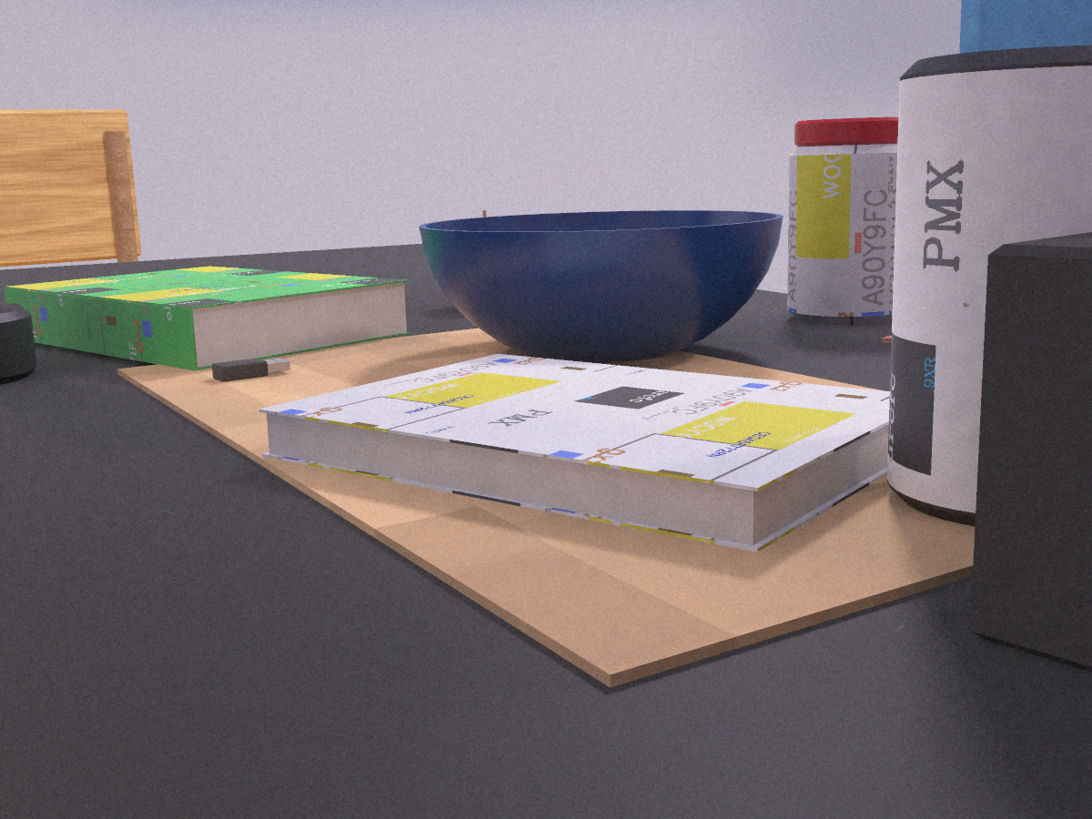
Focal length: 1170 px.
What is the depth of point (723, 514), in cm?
30.4
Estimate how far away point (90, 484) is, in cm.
39.3
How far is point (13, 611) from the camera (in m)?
0.281
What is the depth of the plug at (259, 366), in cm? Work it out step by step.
True size ≈ 3.7 cm
Edges: (213, 373), (290, 363)
Apparent size = sqrt((290 - 213)^2 + (373 - 363)^2) = 78 px
Depth = focal length * true size / apparent size = 1170 * 3.7 / 78 = 55.5 cm
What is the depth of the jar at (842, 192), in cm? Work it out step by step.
True size ≈ 11.8 cm
Edges: (840, 325), (844, 118)
Apparent size = sqrt((844 - 840)^2 + (325 - 118)^2) = 207 px
Depth = focal length * true size / apparent size = 1170 * 11.8 / 207 = 66.7 cm
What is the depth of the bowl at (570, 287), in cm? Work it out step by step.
True size ≈ 15.4 cm
Edges: (443, 290), (758, 283)
Apparent size = sqrt((758 - 443)^2 + (290 - 283)^2) = 315 px
Depth = focal length * true size / apparent size = 1170 * 15.4 / 315 = 57.2 cm
